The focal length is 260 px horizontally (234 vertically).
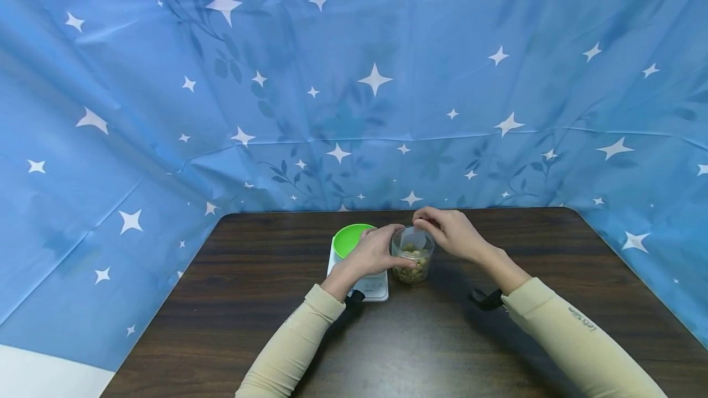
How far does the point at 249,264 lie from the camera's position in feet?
2.11

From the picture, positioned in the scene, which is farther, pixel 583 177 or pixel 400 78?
pixel 583 177

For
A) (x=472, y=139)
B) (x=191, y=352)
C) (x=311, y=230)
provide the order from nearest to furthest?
(x=191, y=352)
(x=472, y=139)
(x=311, y=230)

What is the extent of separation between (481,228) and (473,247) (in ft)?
1.03

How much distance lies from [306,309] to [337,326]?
12.6 cm

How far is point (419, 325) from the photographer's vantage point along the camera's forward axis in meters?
0.49

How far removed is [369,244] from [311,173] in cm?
31.5

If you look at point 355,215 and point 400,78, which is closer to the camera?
point 400,78

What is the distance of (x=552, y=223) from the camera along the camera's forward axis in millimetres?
673

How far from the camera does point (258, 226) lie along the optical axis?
76.9 cm

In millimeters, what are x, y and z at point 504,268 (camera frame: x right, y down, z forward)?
(237, 118, 399)

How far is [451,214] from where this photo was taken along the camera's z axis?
0.45m

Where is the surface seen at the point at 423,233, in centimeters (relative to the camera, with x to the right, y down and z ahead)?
(14.7, 7.6, 51.9)

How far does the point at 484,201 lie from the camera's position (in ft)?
2.40

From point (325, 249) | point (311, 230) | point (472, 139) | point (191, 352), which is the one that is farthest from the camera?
point (311, 230)

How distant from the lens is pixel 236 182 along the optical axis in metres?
0.69

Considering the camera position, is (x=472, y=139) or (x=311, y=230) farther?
(x=311, y=230)

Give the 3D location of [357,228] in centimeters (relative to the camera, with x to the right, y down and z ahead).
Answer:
(1.9, 7.3, 58.9)

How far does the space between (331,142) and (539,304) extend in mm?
512

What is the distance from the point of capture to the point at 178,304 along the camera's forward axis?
574 mm

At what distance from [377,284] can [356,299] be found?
83 mm

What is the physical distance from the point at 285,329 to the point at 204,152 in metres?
0.47

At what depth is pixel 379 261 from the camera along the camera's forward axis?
1.508 ft
